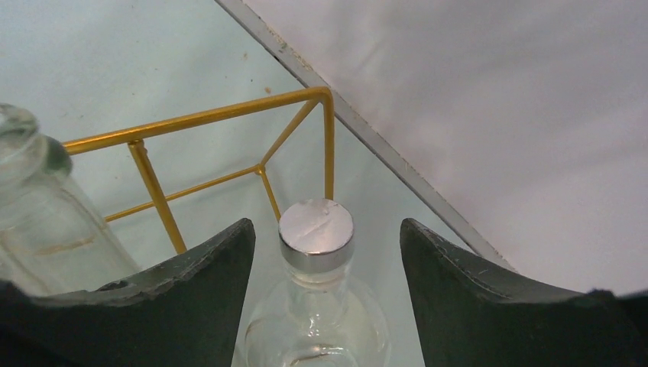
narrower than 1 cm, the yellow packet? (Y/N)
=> This image doesn't seem to have a yellow packet in it.
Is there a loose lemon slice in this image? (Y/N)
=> N
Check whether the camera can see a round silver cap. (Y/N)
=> Y
